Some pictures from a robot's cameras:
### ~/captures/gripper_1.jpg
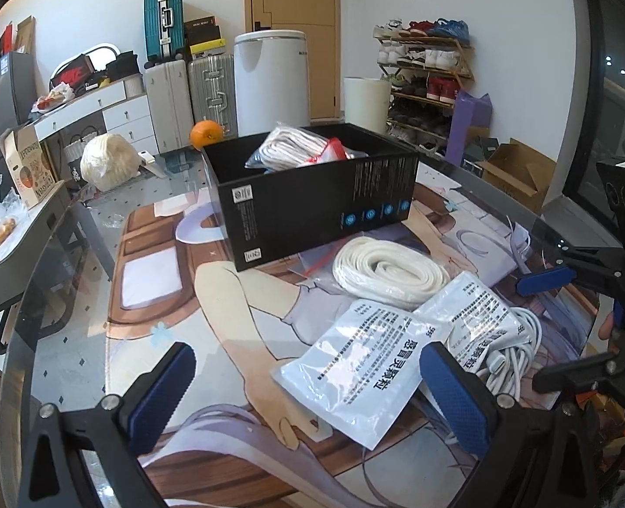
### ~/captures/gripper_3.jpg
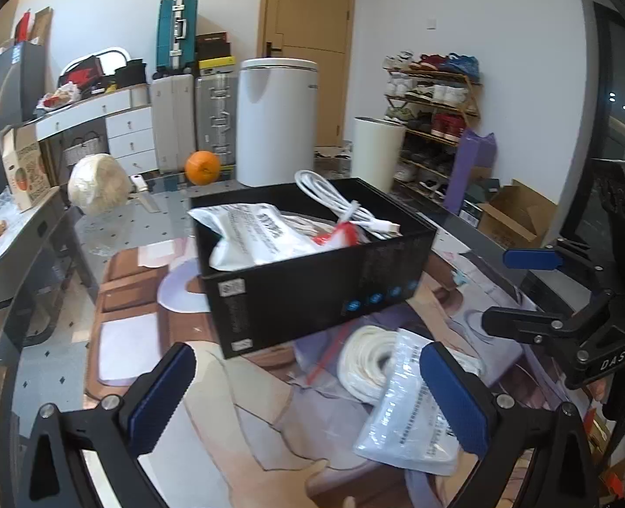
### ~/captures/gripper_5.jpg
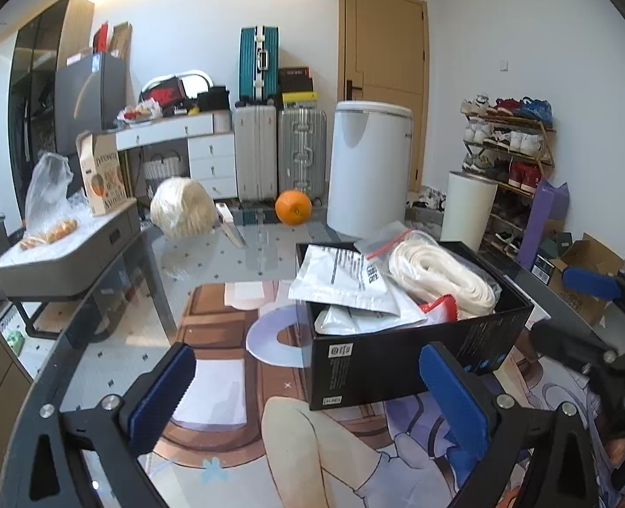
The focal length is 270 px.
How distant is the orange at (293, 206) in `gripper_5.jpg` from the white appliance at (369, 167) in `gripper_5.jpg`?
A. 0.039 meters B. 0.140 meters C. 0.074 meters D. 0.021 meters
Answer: B
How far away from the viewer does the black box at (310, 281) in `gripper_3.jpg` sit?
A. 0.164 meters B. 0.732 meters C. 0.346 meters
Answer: A
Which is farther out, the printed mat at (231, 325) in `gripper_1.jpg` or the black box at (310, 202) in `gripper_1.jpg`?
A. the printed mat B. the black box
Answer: B
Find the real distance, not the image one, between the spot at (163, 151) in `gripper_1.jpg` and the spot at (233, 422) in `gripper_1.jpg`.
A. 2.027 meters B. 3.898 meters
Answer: A
